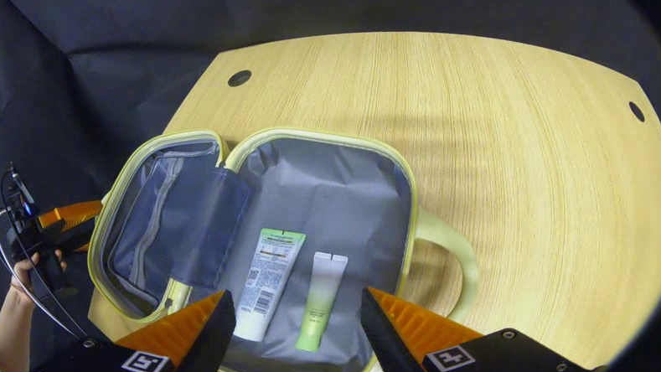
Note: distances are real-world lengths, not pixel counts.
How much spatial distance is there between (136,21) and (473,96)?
0.703 meters

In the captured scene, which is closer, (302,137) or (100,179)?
(302,137)

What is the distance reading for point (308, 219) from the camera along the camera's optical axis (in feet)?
0.991

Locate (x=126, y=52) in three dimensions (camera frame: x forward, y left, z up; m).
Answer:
(0.453, 0.497, 0.391)

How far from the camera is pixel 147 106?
2.080 ft

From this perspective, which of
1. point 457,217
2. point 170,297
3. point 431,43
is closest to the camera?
point 170,297

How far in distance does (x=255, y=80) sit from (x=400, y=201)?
0.394m

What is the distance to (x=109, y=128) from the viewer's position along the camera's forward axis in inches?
24.82

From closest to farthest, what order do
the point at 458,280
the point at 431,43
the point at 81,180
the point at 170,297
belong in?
the point at 170,297
the point at 458,280
the point at 431,43
the point at 81,180

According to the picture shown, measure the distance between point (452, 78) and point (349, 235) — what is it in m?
0.325

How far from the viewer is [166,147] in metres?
0.367

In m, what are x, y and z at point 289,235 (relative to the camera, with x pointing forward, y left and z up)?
(0.292, 0.045, -0.063)

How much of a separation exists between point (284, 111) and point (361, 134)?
141 millimetres

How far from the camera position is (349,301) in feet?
0.801

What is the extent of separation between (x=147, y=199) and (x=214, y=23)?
0.447m

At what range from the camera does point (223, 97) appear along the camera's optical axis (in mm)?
484

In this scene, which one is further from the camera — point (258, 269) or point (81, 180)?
point (81, 180)

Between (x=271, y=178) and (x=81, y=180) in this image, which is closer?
(x=271, y=178)

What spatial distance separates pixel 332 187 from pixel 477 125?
0.228 m

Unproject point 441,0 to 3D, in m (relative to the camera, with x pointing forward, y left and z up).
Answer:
(0.332, -0.212, 0.359)

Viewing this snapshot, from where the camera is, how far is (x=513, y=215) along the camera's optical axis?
0.266m

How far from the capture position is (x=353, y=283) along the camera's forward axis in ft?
0.829

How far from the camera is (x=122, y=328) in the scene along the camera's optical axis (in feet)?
0.845
